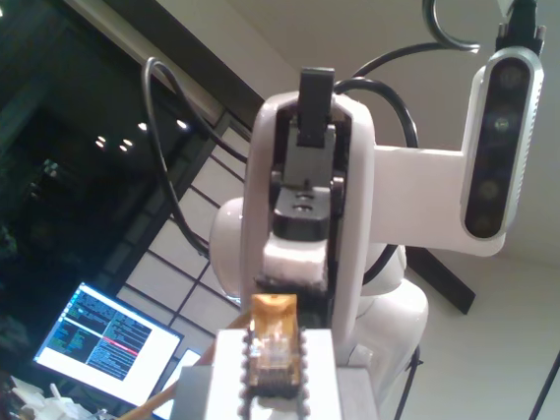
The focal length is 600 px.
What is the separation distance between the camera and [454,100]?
2477 millimetres

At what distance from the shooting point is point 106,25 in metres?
2.62

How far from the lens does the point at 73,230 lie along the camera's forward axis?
8.782ft

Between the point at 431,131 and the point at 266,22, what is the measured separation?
896mm

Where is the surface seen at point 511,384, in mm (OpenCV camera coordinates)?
(1111, 837, 2897)

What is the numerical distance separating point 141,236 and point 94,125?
54.7 centimetres

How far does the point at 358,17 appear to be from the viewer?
232.4cm

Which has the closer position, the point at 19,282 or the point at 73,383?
the point at 73,383

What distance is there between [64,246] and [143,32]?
99.1 cm

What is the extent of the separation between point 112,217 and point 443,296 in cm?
188.9

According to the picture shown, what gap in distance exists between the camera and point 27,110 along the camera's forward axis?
2627 mm

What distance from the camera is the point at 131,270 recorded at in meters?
2.65

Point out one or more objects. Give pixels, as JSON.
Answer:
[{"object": "clear plug", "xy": [272, 348]}]

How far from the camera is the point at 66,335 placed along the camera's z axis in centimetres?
200.2

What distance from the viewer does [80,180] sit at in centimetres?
272.0

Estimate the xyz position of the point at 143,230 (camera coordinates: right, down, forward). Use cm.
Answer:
(-62.9, 9.5, 277.3)
